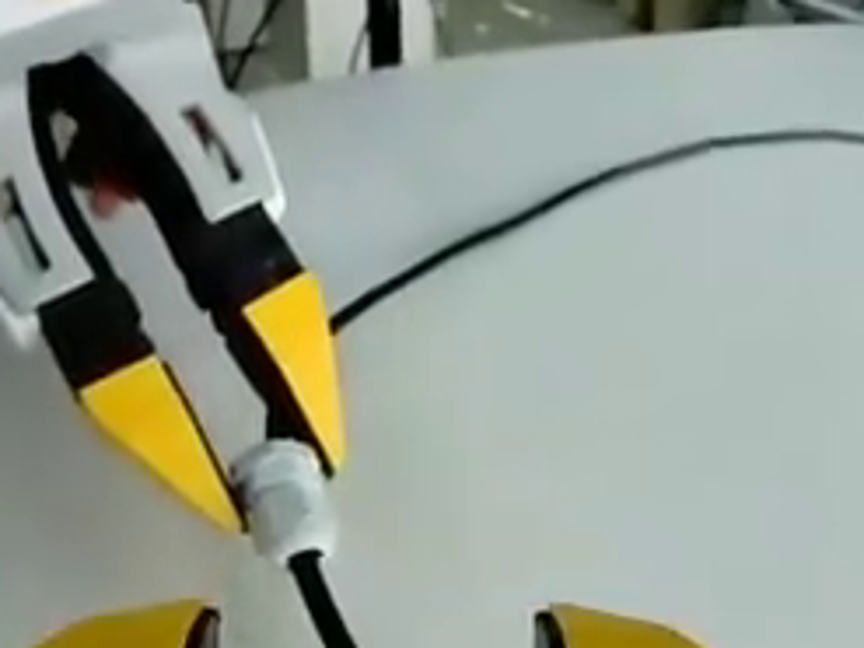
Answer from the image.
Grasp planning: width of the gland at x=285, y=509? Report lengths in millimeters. 21 mm.
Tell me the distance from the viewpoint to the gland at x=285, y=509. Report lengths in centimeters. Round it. 16 cm.
